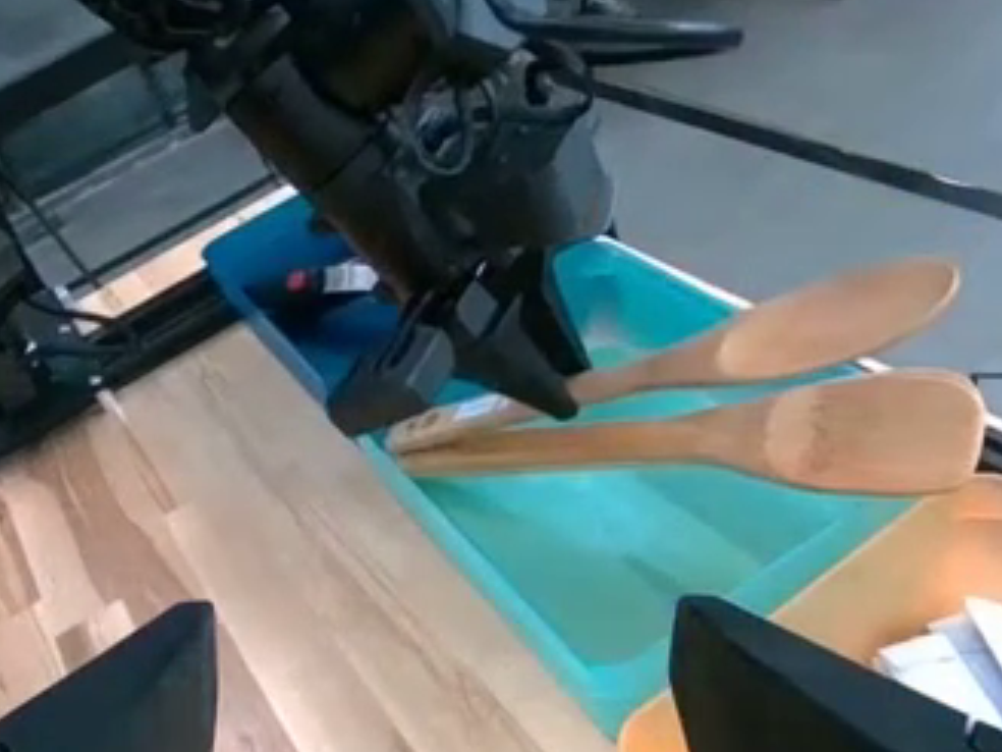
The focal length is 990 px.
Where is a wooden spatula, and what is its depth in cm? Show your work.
Pixel: (713, 438)
Edges: (487, 432), (982, 432)
Size in the image = 982 - 487 = 495 px
Real size ~ 22.2 cm
Depth = focal length * real size / size in the image = 990 * 22.2 / 495 = 44.4 cm
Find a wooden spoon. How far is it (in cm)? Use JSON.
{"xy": [808, 325], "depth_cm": 37.6}
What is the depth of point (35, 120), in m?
1.078
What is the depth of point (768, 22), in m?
2.726
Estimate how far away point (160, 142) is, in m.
3.503
